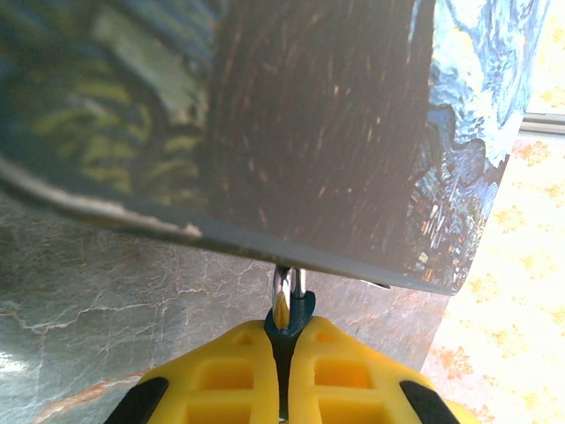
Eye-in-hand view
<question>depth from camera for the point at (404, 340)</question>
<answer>41.9 centimetres</answer>
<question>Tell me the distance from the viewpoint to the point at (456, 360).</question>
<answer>60.6 centimetres</answer>
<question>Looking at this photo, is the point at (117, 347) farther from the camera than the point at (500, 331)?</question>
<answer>no</answer>
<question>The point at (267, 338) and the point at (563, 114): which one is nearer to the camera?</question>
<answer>the point at (267, 338)</answer>
